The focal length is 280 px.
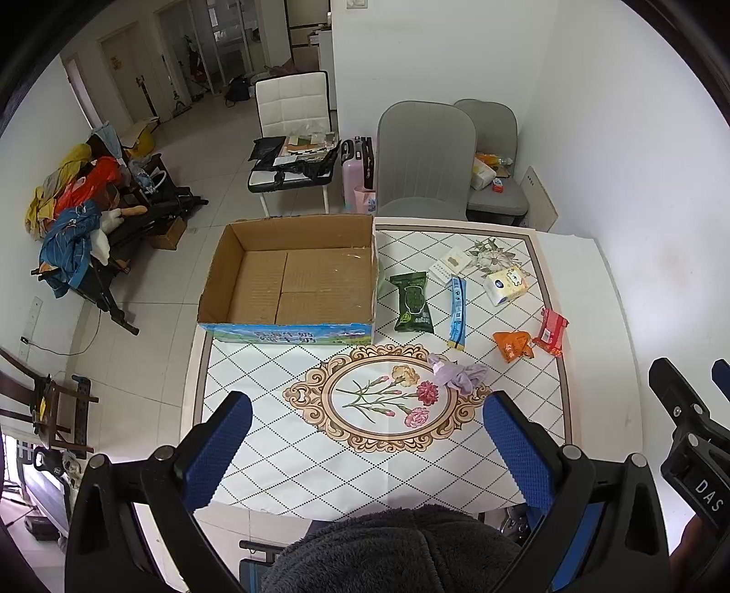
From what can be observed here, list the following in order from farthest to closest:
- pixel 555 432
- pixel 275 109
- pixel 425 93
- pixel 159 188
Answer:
pixel 159 188 > pixel 275 109 > pixel 425 93 > pixel 555 432

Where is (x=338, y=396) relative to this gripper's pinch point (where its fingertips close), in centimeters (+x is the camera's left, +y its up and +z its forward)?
(5.3, -12.8, 37.8)

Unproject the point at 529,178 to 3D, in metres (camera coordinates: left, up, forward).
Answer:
(-0.812, 0.660, 1.119)

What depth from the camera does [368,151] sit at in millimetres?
1189

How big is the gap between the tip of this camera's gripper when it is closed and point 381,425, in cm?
39.8

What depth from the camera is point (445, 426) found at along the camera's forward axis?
481 mm

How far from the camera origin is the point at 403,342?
555mm

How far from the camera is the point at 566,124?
72.7cm

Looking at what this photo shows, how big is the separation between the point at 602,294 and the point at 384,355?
67.3 centimetres

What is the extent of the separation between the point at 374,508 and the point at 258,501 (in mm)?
220

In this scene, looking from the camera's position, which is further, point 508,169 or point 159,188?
point 159,188

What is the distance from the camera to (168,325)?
1335 millimetres

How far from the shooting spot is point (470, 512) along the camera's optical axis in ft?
1.320

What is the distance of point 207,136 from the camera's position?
2295 mm

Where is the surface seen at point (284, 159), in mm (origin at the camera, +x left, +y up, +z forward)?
(421, 765, 1234)

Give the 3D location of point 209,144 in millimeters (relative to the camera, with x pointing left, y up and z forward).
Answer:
(1631, 1717, 2193)

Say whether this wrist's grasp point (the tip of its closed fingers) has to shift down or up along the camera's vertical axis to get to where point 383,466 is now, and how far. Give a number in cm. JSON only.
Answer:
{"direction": "down", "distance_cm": 24.9}

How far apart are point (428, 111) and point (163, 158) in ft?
10.007

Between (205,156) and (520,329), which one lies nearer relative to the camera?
(520,329)

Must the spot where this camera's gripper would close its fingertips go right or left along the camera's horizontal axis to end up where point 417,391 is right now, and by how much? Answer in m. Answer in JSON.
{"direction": "right", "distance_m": 0.097}

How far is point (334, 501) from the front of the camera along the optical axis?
42.2 centimetres

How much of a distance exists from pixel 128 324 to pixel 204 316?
4.708 feet

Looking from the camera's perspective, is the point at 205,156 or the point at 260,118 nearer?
the point at 260,118

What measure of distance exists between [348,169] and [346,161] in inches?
1.73

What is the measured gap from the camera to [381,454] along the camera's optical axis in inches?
18.17

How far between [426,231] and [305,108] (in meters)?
1.133

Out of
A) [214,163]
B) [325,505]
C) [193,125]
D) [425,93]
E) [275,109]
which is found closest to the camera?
[325,505]
